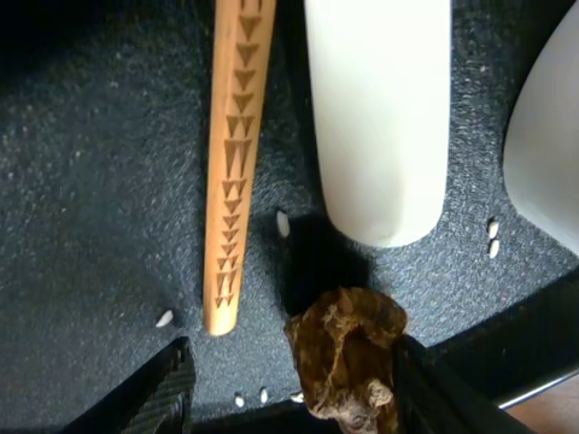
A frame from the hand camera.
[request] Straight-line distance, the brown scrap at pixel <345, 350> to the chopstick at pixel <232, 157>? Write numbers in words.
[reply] five centimetres
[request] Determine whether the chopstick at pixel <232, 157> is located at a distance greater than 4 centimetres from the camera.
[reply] yes
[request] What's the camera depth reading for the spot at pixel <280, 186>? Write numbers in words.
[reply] eight centimetres
